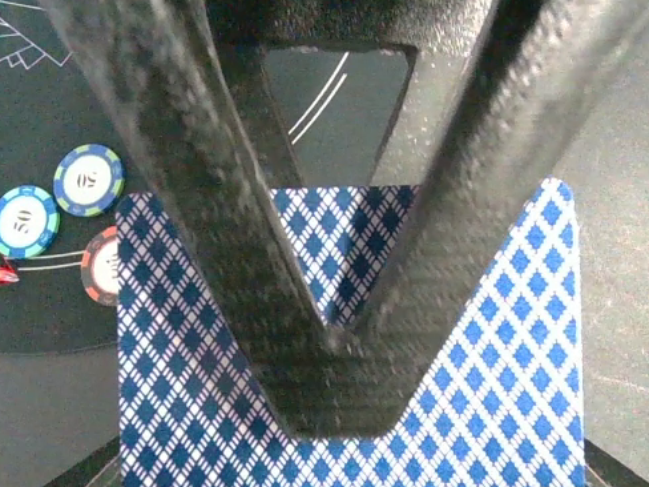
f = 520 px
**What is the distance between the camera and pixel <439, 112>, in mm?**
117 mm

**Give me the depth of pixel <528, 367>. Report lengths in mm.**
68 mm

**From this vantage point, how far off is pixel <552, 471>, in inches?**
2.6 in

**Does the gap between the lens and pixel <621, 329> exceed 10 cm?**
yes

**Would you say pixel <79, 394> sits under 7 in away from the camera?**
no

